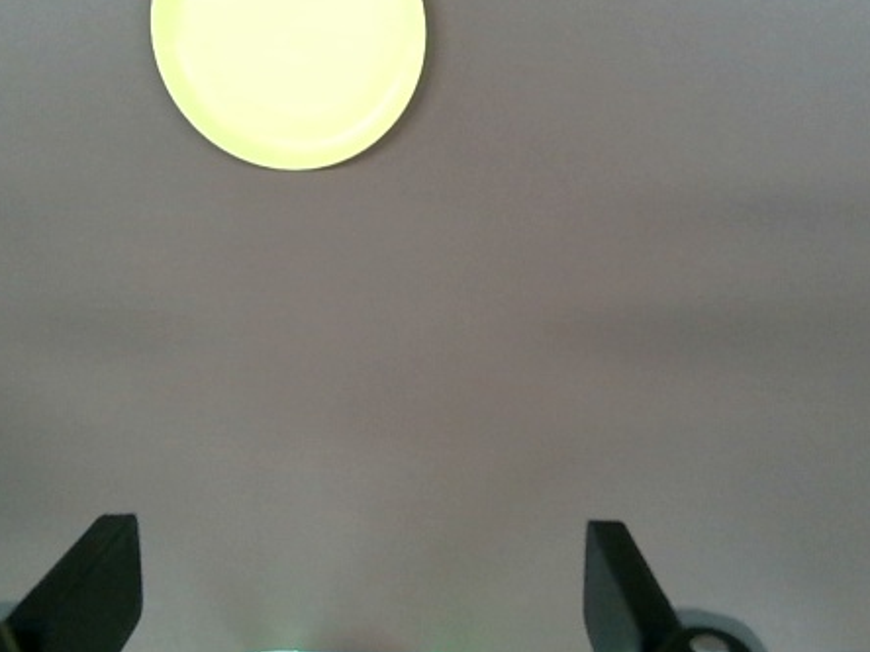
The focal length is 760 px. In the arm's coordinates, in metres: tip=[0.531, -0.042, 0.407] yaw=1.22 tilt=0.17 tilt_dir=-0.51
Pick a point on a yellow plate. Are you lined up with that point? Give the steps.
Yellow plate: pixel (287, 10)
Going straight down, the gripper lands at: (414, 189)
Offset right in the picture ≈ -0.085 m
Offset up in the picture ≈ 0.127 m
Picture right, in the arm's axes = (cos(yaw), sin(yaw)) = (cos(1.22), sin(1.22)) = (0.344, 0.939)
Picture up, in the arm's axes = (-sin(yaw), cos(yaw)) = (-0.939, 0.344)
Move = offset right · picture right + offset up · picture up = -0.085 · (0.344, 0.939) + 0.127 · (-0.939, 0.344) = (-0.148, -0.036) m
Target = tip + move = (0.531, -0.042) + (-0.148, -0.036) = (0.383, -0.078) m
Distance to move = √((-0.148)² + (-0.036)²) = 0.152 m
Lined up (within 0.02 m)? 0.152 ≥ 0.02, so no
